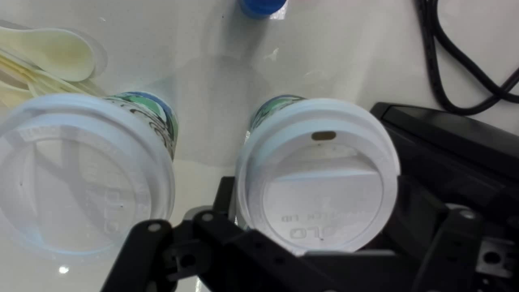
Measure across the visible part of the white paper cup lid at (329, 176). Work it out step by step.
Actual size ≈ 8.3 cm
Opposite edges: (237, 175), (397, 177)
Size in the image = √((397 - 237)² + (177 - 175)²) = 160 px
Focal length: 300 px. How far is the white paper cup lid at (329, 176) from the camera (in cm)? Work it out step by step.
Distance = focal length × actual size / size in the image = 300 × 8.3 / 160 = 15.6 cm
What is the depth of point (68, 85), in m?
0.227
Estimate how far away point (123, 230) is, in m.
0.148
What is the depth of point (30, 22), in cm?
22.2
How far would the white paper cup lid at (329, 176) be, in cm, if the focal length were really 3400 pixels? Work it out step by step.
Distance = focal length × actual size / size in the image = 3400 × 8.3 / 160 = 176.4 cm
